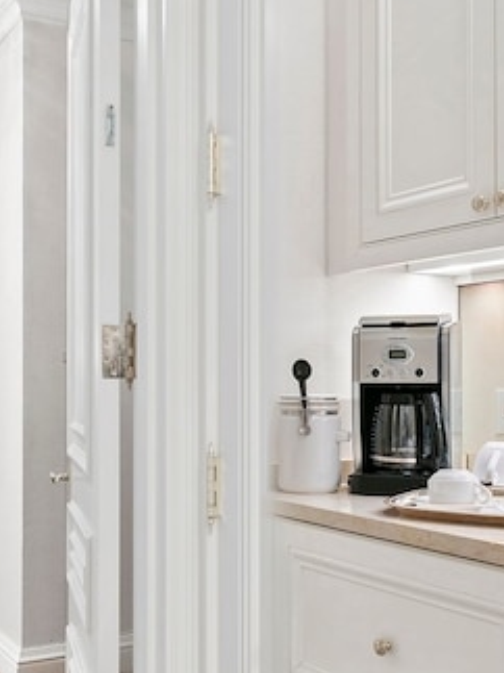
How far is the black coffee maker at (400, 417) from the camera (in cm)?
201.2
